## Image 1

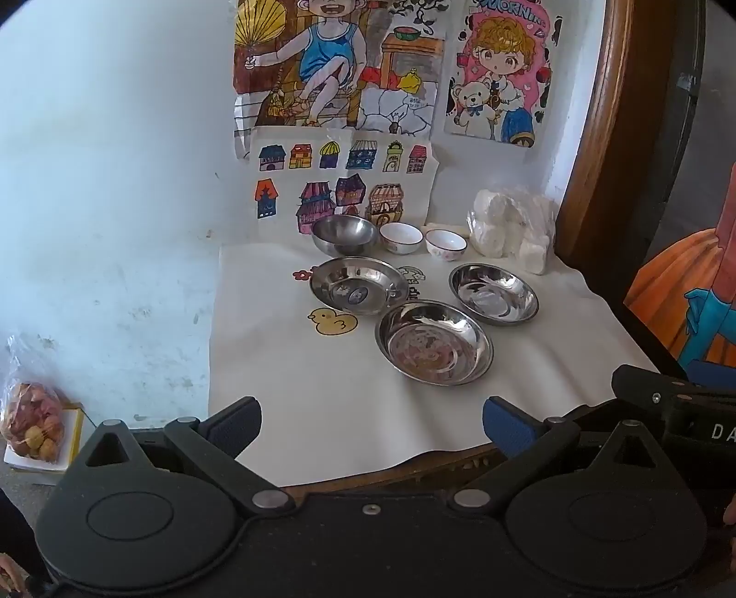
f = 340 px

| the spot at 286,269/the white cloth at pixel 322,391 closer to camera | the white cloth at pixel 322,391 |
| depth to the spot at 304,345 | 0.475 meters |
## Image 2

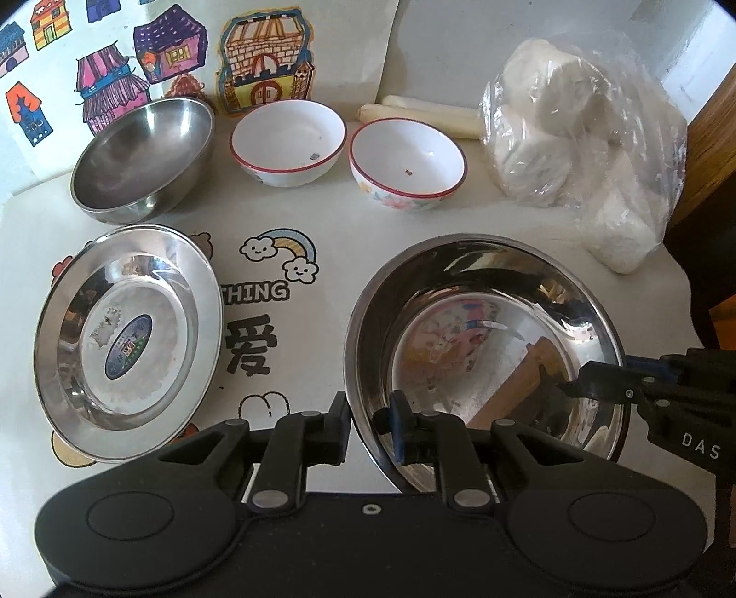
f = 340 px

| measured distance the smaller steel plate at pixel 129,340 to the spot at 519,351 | 0.258 meters |
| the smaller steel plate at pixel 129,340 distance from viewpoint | 0.194 meters |
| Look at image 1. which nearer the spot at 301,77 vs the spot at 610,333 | the spot at 301,77 |
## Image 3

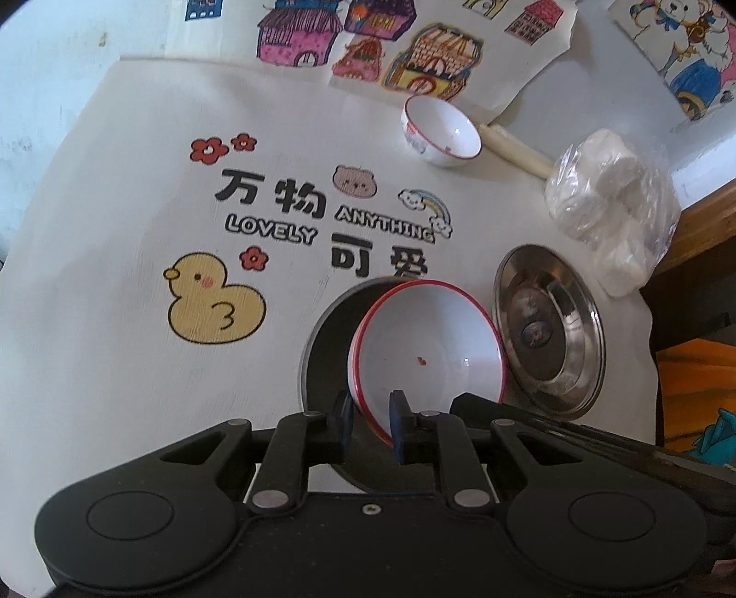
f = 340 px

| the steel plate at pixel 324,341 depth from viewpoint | 0.171 meters |
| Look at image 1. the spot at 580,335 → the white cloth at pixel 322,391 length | 0.473 meters |
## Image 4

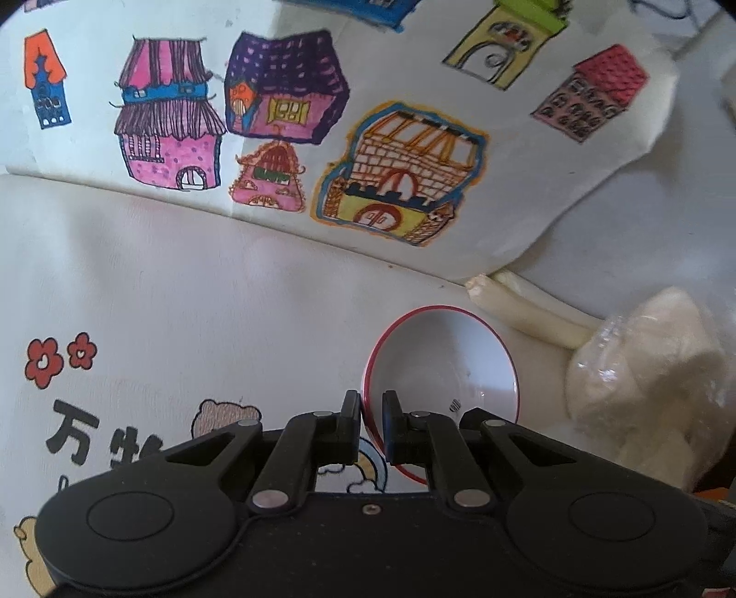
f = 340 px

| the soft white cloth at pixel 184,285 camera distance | 0.188 meters |
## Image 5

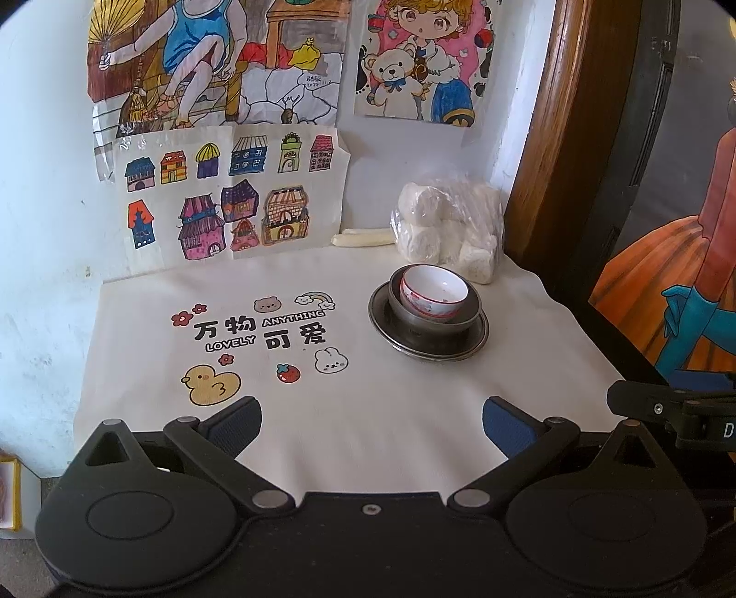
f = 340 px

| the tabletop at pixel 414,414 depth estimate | 0.374 meters |
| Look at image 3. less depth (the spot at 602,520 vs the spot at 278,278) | the spot at 602,520 |
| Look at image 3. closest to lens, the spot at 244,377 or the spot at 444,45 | the spot at 244,377 |
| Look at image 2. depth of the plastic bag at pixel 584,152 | 0.219 meters |
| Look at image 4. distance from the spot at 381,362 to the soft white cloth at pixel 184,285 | 0.129 meters |
